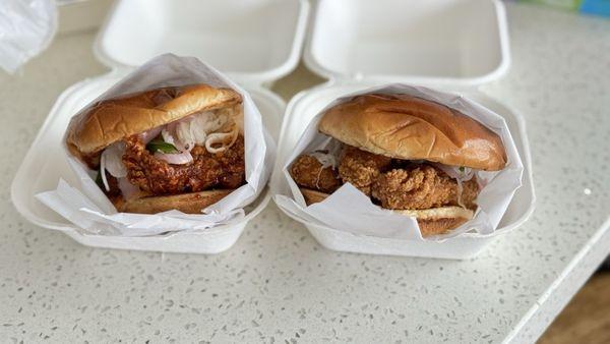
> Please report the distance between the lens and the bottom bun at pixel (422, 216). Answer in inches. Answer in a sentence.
The depth of the bottom bun at pixel (422, 216) is 21.0in.
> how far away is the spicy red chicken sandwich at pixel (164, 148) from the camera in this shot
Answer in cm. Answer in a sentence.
The distance from the camera to the spicy red chicken sandwich at pixel (164, 148) is 54.9cm.
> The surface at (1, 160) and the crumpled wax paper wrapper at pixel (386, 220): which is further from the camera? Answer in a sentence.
Comparing the crumpled wax paper wrapper at pixel (386, 220) and the surface at (1, 160), the more distant object is the surface at (1, 160).
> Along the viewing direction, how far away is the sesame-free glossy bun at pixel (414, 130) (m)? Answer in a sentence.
Looking through the camera, the sesame-free glossy bun at pixel (414, 130) is about 0.523m away.
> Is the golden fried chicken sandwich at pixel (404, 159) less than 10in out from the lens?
No.
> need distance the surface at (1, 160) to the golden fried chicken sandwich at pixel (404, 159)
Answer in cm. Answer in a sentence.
The vector from the surface at (1, 160) to the golden fried chicken sandwich at pixel (404, 159) has a length of 29.5cm.
